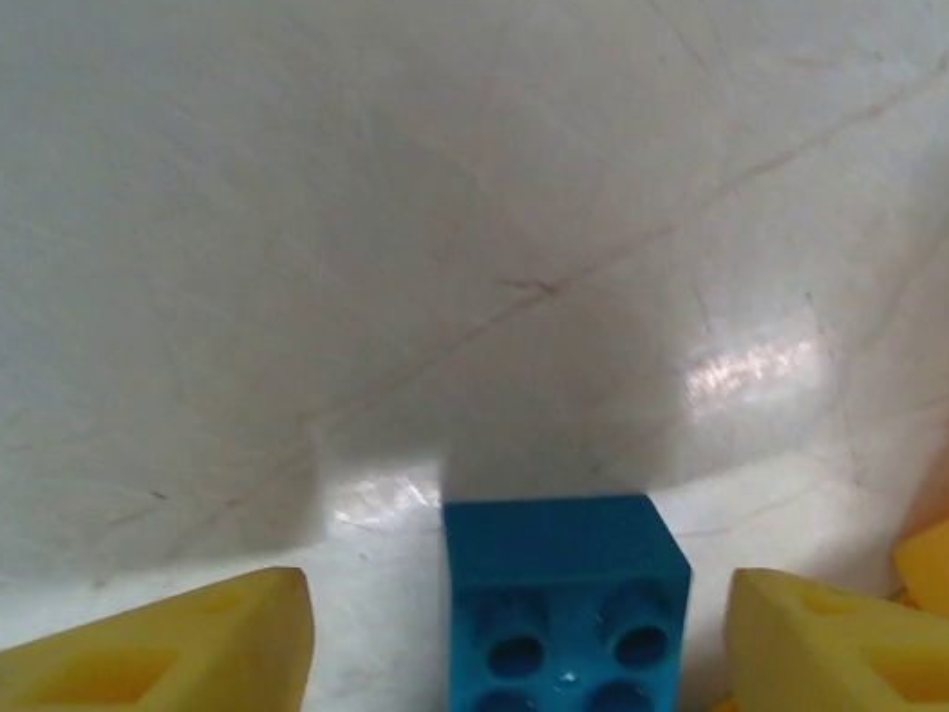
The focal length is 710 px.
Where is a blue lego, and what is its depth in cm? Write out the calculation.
Location: (566, 626)
Opposite edges: (449, 632), (682, 632)
Size in the image = 682 - 449 = 233 px
Physical size ≈ 3.1 cm
Distance = focal length × physical size / size in the image = 710 × 3.1 / 233 = 9.4 cm
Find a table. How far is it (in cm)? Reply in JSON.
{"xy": [488, 176], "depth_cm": 9.0}
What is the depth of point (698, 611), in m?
0.119
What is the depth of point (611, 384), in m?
0.102
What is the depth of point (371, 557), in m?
0.106
